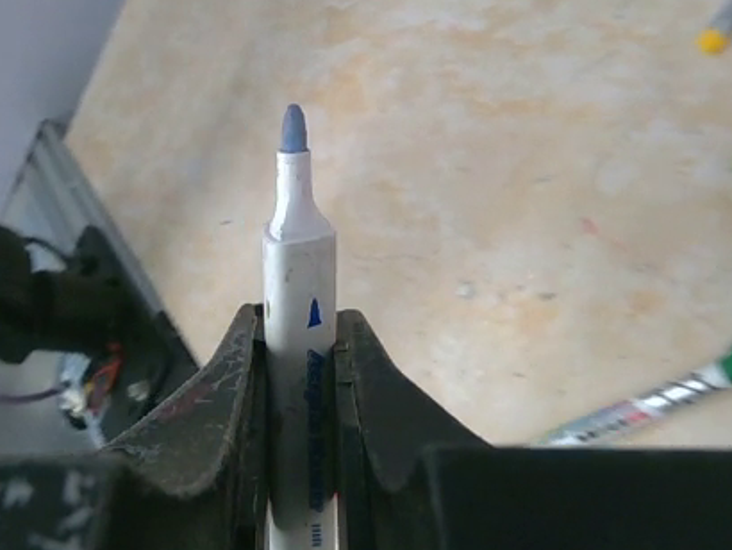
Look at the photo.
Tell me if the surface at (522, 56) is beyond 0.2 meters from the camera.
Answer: yes
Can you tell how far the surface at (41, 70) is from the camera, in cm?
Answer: 72.1 centimeters
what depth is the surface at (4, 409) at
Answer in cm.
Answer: 70.1 centimeters
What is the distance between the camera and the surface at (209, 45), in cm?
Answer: 54.0 centimeters
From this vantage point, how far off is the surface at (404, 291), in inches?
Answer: 14.6 inches
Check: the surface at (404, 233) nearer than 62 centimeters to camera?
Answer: yes
